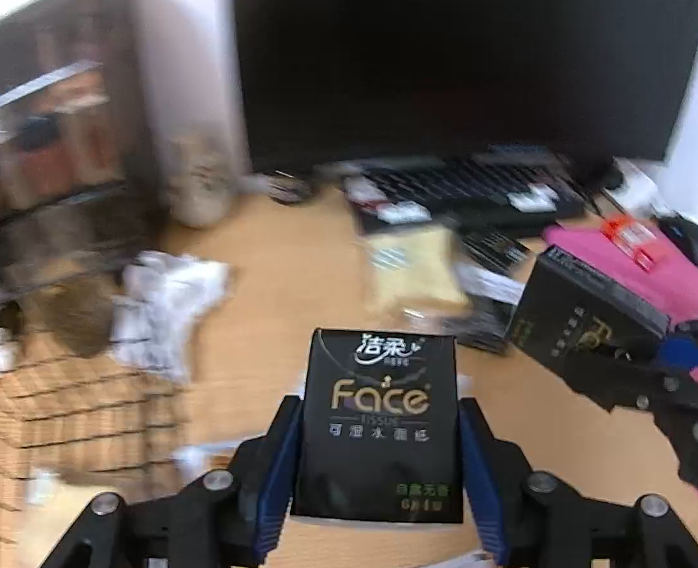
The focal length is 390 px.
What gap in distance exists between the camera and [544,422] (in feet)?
0.829

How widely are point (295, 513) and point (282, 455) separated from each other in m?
0.019

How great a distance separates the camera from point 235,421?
0.264m

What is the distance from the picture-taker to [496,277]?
357 millimetres

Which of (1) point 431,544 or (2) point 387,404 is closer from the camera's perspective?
(2) point 387,404

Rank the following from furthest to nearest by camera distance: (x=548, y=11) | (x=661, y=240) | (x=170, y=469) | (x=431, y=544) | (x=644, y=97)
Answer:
(x=661, y=240) → (x=644, y=97) → (x=548, y=11) → (x=170, y=469) → (x=431, y=544)

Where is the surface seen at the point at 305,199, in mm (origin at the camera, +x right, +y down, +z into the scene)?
(-54, -103, 468)

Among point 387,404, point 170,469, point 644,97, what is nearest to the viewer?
point 387,404

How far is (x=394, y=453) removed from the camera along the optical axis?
10.0 cm

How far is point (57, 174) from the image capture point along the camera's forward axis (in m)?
0.278

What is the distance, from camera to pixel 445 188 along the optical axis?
0.443 metres

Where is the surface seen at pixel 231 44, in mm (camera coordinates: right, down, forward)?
(-92, -181, 248)

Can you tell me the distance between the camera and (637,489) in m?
0.200

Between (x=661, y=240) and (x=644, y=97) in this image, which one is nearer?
(x=644, y=97)

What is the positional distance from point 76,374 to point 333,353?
30.3cm

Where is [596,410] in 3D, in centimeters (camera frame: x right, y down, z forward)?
(19.7, 9.9, 25.5)

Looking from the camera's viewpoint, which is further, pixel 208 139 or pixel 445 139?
pixel 208 139

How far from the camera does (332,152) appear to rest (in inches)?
12.99

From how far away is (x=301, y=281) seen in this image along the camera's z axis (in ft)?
1.217

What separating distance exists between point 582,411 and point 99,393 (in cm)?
39.8

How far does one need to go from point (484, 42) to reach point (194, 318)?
352 mm

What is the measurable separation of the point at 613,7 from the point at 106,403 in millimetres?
600

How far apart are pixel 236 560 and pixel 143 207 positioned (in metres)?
0.386
